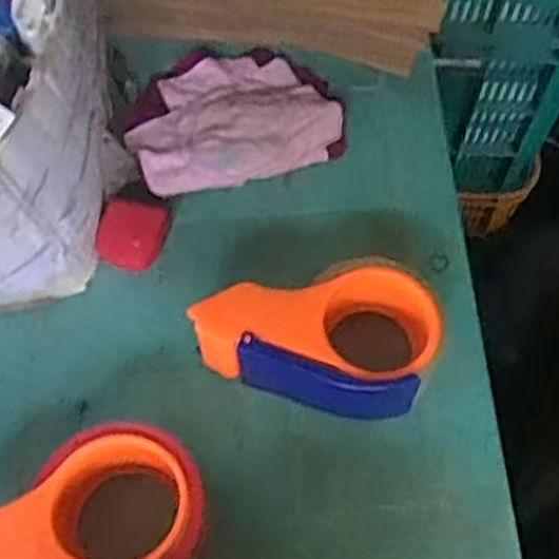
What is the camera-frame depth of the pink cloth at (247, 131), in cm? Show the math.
Edge pixels: (124, 143), (330, 90)
Physical span across the line of sight ≈ 16.3 cm
Span in pixels = √((330 - 124)² + (143 - 90)²) = 213 px
Focal length ≈ 810 px
Distance from the camera = focal length · physical span / span in pixels = 810 · 16.3 / 213 = 62.0 cm
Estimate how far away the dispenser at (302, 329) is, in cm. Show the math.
Edge pixels: (186, 315), (442, 316)
Physical span across the line of sight ≈ 16.6 cm
Span in pixels = √((442 - 186)² + (316 - 315)²) = 256 px
Distance from the camera = focal length · physical span / span in pixels = 810 · 16.6 / 256 = 52.5 cm
